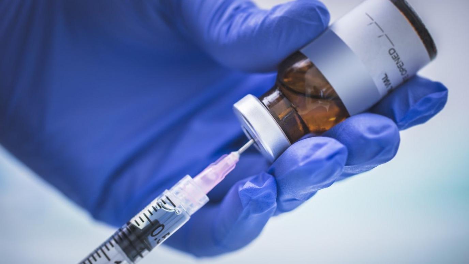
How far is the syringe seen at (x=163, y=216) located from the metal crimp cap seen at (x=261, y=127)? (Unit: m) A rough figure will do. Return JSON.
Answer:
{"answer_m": 0.04}
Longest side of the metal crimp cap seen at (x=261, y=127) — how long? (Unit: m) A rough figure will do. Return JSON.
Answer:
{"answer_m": 0.02}
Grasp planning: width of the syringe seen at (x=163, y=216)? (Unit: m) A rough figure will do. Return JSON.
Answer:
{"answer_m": 0.01}
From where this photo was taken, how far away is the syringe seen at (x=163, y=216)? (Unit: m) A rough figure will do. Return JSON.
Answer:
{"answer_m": 0.13}
